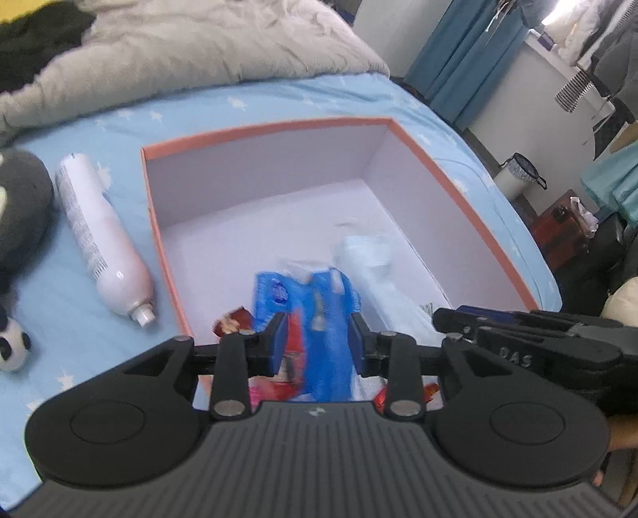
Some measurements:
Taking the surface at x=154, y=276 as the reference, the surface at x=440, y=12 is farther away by 47 in.
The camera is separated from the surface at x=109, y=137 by 14 in.
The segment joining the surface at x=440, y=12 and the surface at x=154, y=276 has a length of 92 in.
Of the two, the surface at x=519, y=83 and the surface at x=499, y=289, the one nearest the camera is the surface at x=499, y=289.
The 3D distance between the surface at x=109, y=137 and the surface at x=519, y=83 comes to 89 in.
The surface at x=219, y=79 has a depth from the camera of 17 in.
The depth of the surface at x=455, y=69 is 66 in.
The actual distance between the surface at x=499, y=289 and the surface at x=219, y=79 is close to 21 in.
